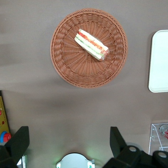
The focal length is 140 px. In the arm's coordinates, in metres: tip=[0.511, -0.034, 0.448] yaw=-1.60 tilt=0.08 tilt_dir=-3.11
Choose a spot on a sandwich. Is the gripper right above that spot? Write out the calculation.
Sandwich: at (91, 44)
Where the gripper would land: (76, 72)
Error right in the picture: about 0.054 m
Error up in the picture: about 0.107 m
Picture right, in the arm's axes = (cos(yaw), sin(yaw)) = (cos(-1.60), sin(-1.60)) = (-0.029, -1.000)
Picture up, in the arm's axes = (-sin(yaw), cos(yaw)) = (1.000, -0.029)
Move = error right * picture right + error up * picture up = 0.054 * (-0.029, -1.000) + 0.107 * (1.000, -0.029) = (0.105, -0.057) m
Target = tip + move = (0.511, -0.034) + (0.105, -0.057) = (0.616, -0.091) m
Distance to move = sqrt(0.105^2 + (-0.057)^2) = 0.119 m
Lined up (within 0.02 m)? 0.119 >= 0.02, so no
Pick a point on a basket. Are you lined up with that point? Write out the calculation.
Basket: at (73, 68)
Where the gripper would land: (76, 72)
Error right in the picture: about -0.014 m
Error up in the picture: about 0.014 m
Picture right, in the arm's axes = (cos(yaw), sin(yaw)) = (cos(-1.60), sin(-1.60)) = (-0.029, -1.000)
Picture up, in the arm's axes = (-sin(yaw), cos(yaw)) = (1.000, -0.029)
Move = error right * picture right + error up * picture up = -0.014 * (-0.029, -1.000) + 0.014 * (1.000, -0.029) = (0.014, 0.014) m
Target = tip + move = (0.511, -0.034) + (0.014, 0.014) = (0.525, -0.020) m
Distance to move = sqrt(0.014^2 + 0.014^2) = 0.01980 m
Lined up (within 0.02 m)? 0.01980 < 0.02, so yes
